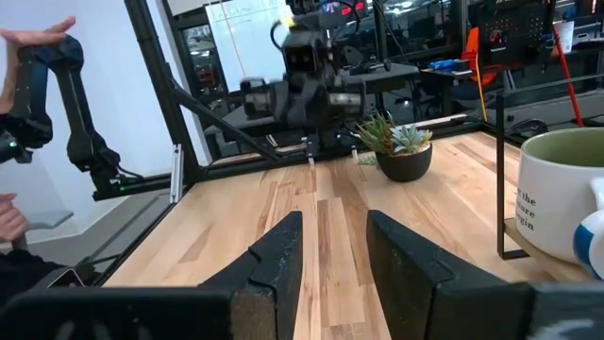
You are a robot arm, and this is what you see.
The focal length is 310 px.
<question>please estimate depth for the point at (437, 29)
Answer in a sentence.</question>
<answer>In this image, the depth of the point at (437, 29) is roughly 133.9 in.</answer>
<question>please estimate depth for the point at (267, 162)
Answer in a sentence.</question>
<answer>In this image, the depth of the point at (267, 162) is roughly 30.8 in.</answer>
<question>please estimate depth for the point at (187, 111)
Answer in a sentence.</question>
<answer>In this image, the depth of the point at (187, 111) is roughly 30.1 in.</answer>
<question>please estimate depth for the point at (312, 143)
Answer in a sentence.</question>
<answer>In this image, the depth of the point at (312, 143) is roughly 32.2 in.</answer>
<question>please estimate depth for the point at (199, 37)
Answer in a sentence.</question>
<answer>In this image, the depth of the point at (199, 37) is roughly 115.9 in.</answer>
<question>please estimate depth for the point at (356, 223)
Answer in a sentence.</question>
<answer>In this image, the depth of the point at (356, 223) is roughly 18.1 in.</answer>
